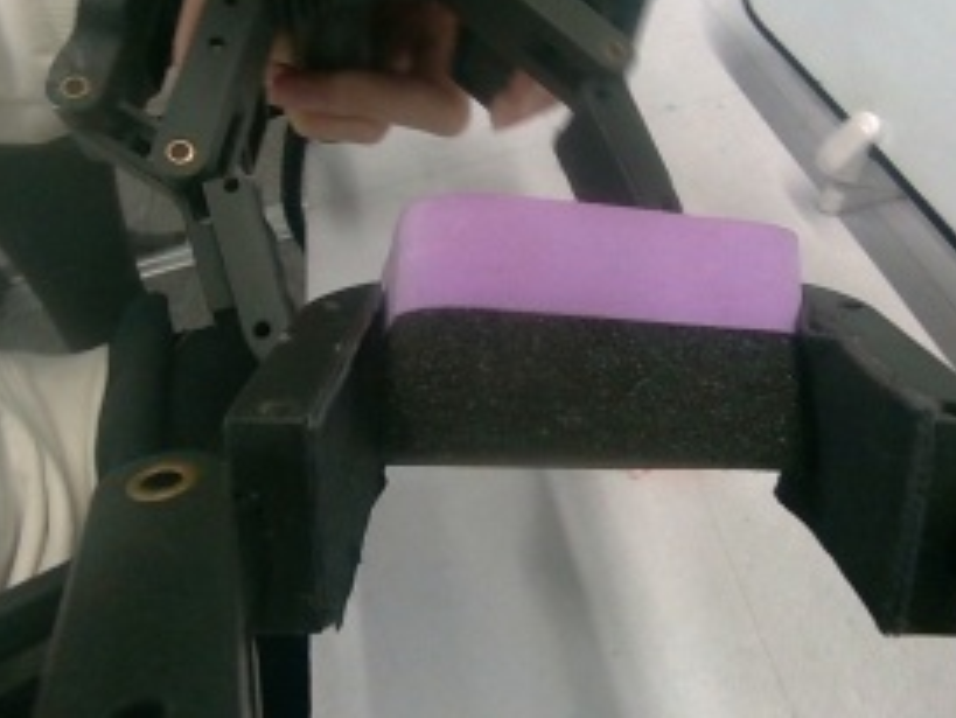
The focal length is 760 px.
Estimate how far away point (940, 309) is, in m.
0.23
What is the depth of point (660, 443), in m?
0.09
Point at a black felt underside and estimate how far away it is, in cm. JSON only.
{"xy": [586, 390], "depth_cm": 8.7}
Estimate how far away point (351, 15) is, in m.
0.18
